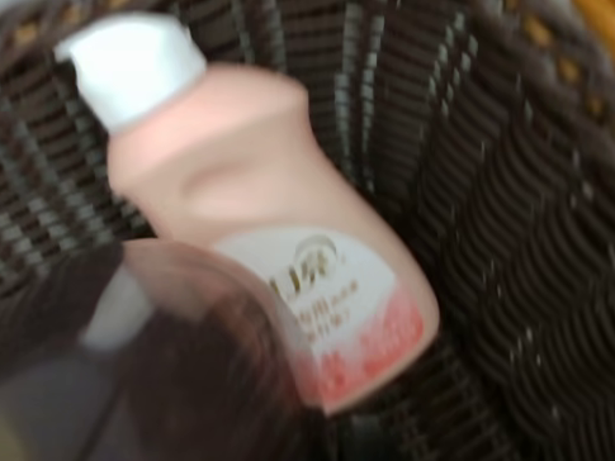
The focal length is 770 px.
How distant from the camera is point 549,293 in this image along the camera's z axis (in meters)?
0.220

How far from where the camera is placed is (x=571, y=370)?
0.222 metres

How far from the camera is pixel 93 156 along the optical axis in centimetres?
24.5

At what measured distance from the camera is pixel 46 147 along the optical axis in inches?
9.57

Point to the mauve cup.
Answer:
(195, 394)
